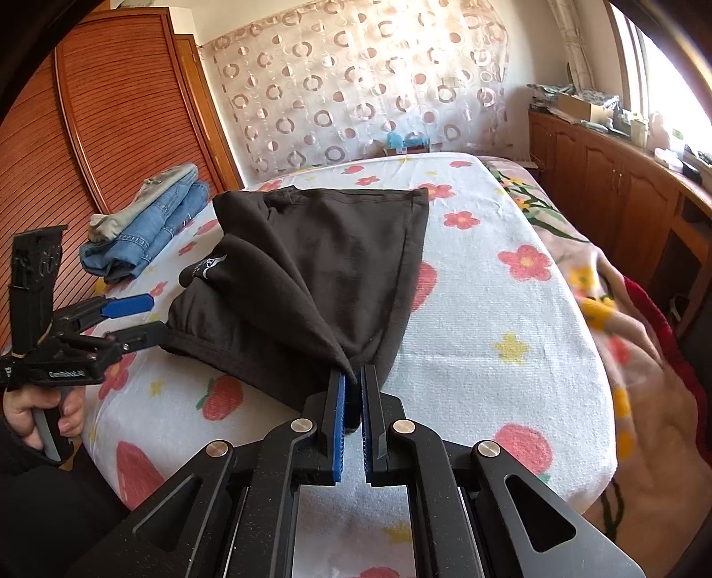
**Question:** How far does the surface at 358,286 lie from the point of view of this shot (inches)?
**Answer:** From the lens, the surface at 358,286 is about 8 inches away.

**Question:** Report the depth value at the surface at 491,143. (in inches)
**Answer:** Judging by eye, the surface at 491,143 is 60 inches from the camera.

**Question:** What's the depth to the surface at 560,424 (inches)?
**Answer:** The image puts the surface at 560,424 at a depth of 4 inches.

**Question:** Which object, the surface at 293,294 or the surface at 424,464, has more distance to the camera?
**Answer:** In terms of distance to the camera, between the surface at 293,294 and the surface at 424,464 the larger belongs to the surface at 293,294.

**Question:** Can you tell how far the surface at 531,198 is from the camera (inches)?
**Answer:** Looking through the camera, the surface at 531,198 is about 30 inches away.

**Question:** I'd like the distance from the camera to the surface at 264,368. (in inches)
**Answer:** The camera sees the surface at 264,368 at a depth of 6 inches.

